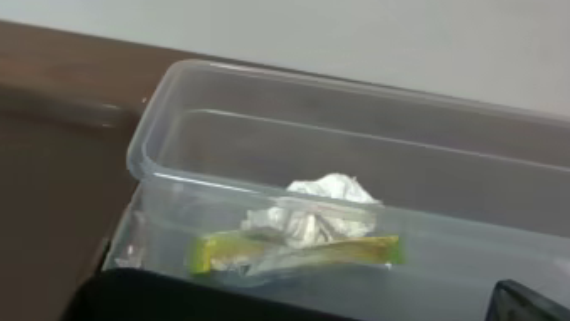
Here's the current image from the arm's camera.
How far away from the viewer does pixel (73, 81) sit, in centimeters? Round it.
49
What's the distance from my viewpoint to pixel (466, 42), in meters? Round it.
0.57
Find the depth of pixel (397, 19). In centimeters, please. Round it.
56
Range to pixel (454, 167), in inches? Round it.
15
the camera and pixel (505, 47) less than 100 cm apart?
Yes
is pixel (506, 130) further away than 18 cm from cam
Yes
